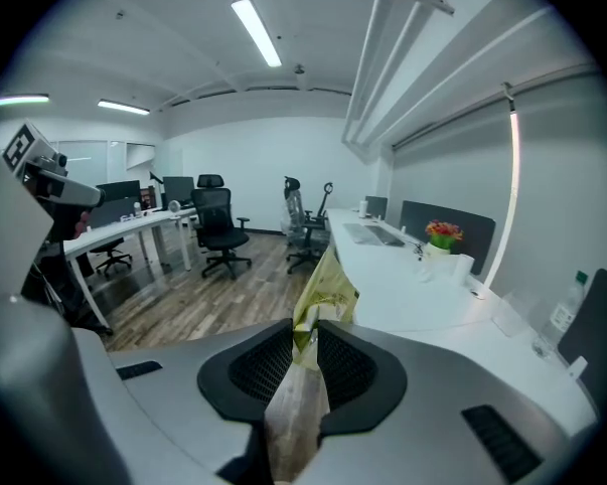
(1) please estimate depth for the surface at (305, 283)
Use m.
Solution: 1.700 m
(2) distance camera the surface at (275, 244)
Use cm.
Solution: 285.0 cm
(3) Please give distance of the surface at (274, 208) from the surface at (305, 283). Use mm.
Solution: 1991 mm
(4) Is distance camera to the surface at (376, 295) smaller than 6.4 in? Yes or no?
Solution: no
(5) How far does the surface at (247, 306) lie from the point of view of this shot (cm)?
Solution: 128.7 cm
